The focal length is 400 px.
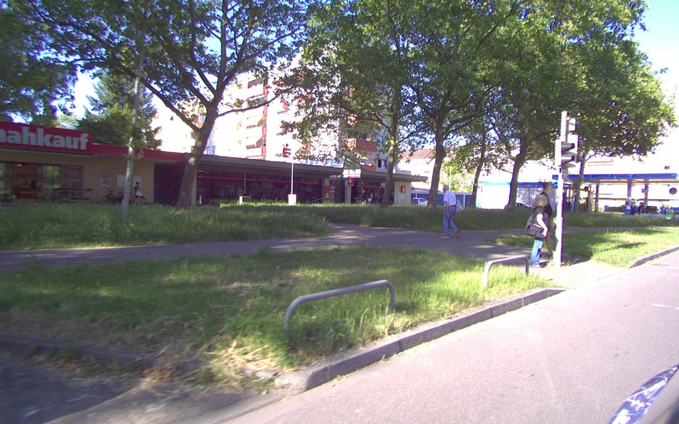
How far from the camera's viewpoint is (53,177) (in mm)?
24400

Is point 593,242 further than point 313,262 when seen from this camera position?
Yes

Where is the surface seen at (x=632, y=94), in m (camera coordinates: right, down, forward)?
(14.81, -5.70, 20.56)

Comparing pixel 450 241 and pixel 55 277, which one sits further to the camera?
pixel 450 241

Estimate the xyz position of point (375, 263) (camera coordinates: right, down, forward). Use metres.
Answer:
(0.66, 0.92, 7.44)

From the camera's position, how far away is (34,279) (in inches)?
204

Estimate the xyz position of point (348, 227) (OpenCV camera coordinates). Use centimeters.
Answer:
(32, 59, 1539)

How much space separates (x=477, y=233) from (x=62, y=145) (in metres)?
23.4

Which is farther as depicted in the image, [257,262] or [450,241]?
[450,241]

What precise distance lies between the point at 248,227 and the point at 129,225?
9.83 ft

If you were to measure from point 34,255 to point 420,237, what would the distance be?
32.8 feet

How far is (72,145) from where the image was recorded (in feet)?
75.6

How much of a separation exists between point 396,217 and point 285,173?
20739mm

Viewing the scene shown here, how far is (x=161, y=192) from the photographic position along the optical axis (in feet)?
116

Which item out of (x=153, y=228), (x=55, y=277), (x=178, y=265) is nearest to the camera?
(x=55, y=277)

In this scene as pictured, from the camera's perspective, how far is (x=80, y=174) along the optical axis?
2529 cm

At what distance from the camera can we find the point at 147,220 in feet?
34.7

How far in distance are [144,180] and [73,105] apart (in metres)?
9.06

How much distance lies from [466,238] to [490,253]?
296 cm

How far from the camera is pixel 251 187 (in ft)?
113

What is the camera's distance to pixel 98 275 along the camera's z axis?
5527 millimetres

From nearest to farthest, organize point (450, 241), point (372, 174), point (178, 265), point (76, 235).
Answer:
point (178, 265), point (76, 235), point (450, 241), point (372, 174)

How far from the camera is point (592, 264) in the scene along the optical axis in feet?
33.1
